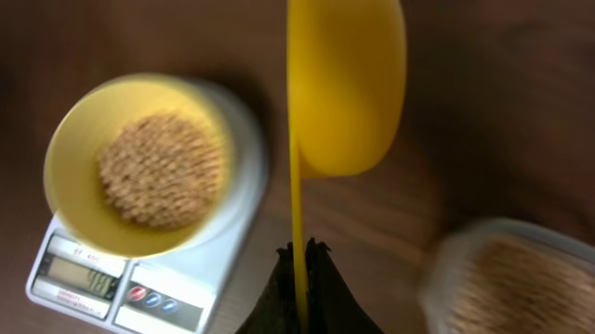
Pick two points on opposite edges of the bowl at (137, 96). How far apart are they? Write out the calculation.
True size ≈ 12.6 cm
Opposite edges: (90, 246), (189, 81)
Apparent size = √((189 − 90)² + (246 − 81)²) = 192 px
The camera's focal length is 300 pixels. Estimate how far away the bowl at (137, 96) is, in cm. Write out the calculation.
Depth = focal length × true size / apparent size = 300 × 12.6 / 192 = 19.7 cm
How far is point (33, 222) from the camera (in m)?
0.270
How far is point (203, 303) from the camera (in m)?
0.251
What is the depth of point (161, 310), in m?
0.251
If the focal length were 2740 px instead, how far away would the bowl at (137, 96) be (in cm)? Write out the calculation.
Depth = focal length × true size / apparent size = 2740 × 12.6 / 192 = 179.8 cm
